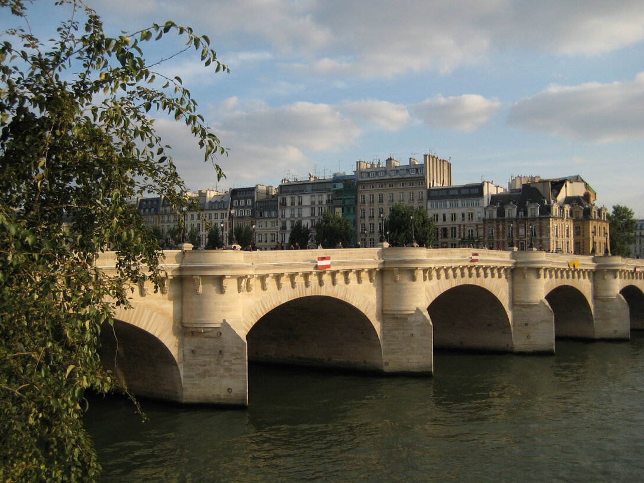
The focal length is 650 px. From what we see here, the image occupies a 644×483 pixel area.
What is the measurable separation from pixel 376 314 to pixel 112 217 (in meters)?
26.7

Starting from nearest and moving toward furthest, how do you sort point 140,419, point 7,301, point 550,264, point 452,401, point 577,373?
point 7,301 → point 140,419 → point 452,401 → point 577,373 → point 550,264

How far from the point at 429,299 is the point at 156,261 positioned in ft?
93.3

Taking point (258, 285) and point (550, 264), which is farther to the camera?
point (550, 264)

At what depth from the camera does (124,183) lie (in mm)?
8227

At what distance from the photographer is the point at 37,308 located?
22.8 ft

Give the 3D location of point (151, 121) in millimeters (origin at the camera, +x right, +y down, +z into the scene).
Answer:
(-2369, -1672, 9100)

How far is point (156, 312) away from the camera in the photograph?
78.8 feet

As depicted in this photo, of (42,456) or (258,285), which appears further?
(258,285)

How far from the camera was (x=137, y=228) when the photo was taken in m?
8.64

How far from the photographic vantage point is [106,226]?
7.93 meters

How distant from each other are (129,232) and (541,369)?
3417cm

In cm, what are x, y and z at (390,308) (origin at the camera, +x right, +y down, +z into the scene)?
(358, 349, 3402)

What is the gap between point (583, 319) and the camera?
53156 millimetres

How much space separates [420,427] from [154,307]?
1092 centimetres

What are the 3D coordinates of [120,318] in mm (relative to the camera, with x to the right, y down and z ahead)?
(-6831, 2598, 22023)

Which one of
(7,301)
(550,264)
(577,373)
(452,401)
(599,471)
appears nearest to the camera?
(7,301)

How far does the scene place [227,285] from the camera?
2532 centimetres

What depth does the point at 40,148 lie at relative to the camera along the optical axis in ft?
24.6

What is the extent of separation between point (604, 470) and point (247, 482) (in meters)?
11.0

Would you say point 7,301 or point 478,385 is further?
point 478,385

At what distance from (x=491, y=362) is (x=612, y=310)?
1858 centimetres

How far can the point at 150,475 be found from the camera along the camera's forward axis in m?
18.7
